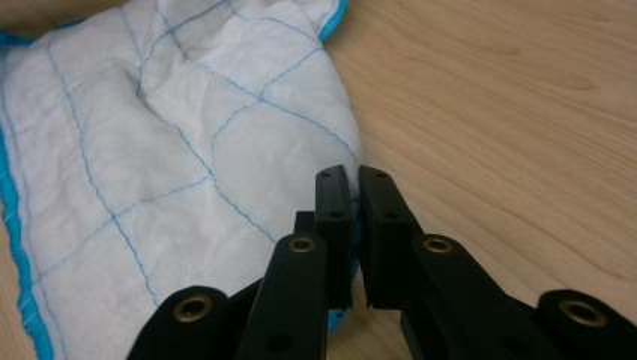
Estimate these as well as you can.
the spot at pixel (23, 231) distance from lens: 6 inches
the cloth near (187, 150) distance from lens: 6 inches
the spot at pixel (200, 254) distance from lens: 5 inches
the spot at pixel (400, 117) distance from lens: 7 inches
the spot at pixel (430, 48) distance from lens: 8 inches
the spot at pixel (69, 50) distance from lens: 8 inches
